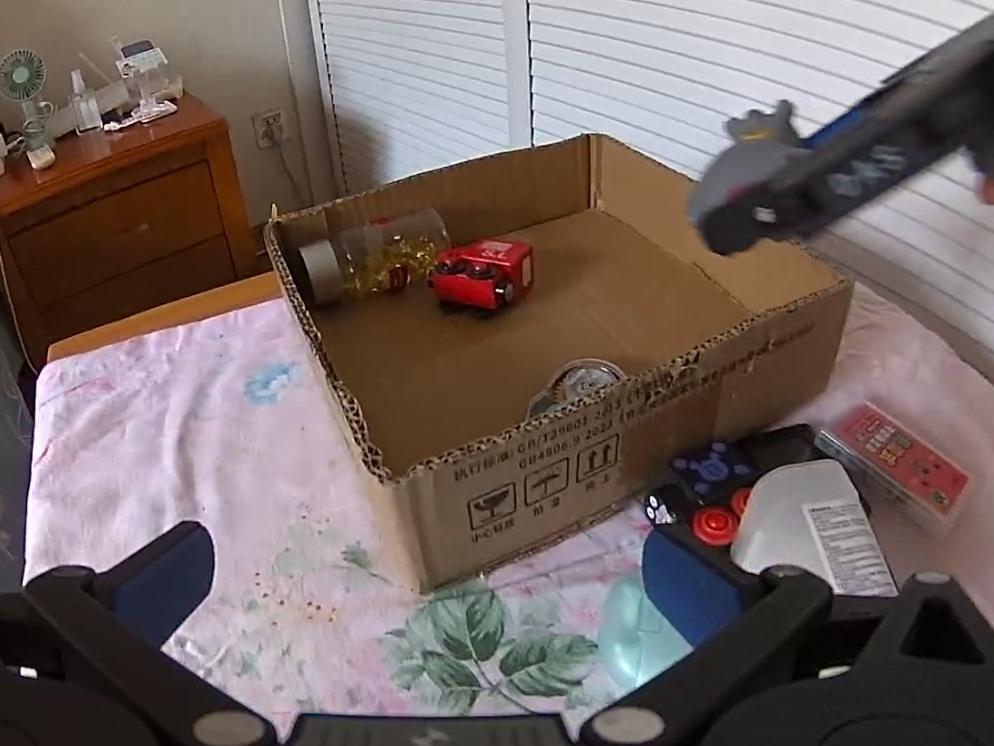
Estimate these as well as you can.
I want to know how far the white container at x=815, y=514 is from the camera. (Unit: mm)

212

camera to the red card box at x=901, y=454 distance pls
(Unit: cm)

28.4

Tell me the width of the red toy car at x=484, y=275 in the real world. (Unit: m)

0.065

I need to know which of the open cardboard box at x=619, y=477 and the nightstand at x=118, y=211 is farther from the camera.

nightstand

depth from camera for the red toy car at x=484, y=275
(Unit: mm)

395

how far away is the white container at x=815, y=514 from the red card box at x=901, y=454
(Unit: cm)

12.7

